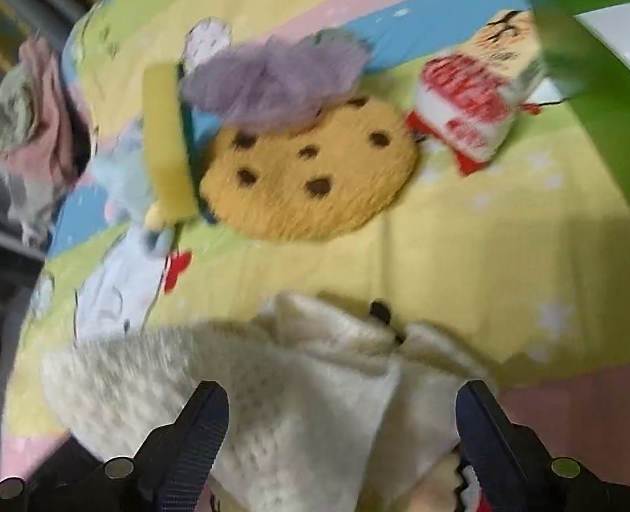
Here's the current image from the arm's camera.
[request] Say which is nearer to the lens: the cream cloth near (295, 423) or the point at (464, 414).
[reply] The point at (464, 414), by the look of it.
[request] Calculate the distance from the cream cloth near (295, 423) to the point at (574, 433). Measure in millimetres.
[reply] Around 103 millimetres, point to point.
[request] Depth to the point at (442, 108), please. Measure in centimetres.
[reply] Close to 18.6 centimetres.
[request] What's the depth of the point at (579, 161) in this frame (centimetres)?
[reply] The depth is 16.6 centimetres.
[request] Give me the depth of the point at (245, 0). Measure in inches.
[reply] About 18.4 inches.
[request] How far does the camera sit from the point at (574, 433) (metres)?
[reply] I'd say 0.114 metres.
